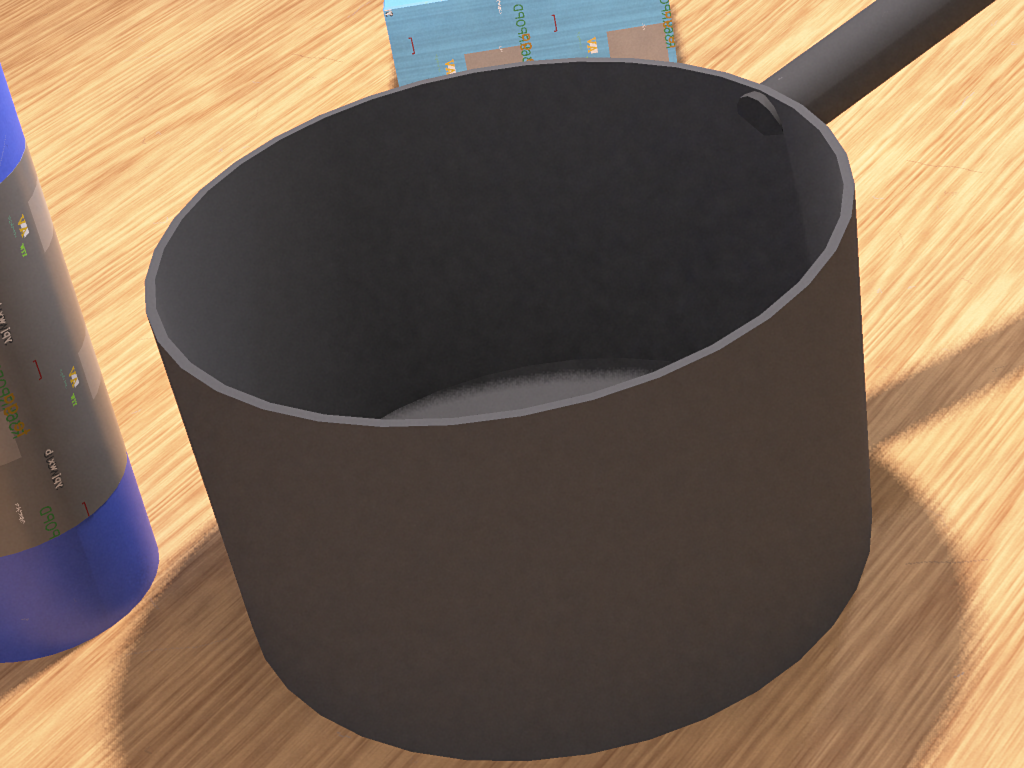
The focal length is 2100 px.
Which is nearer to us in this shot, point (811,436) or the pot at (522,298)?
point (811,436)

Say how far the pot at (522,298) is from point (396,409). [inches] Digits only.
2.3

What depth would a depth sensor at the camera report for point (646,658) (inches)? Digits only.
21.9

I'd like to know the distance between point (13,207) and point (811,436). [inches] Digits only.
9.0

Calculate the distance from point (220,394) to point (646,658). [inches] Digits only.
5.2

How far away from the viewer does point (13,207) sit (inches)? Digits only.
23.0

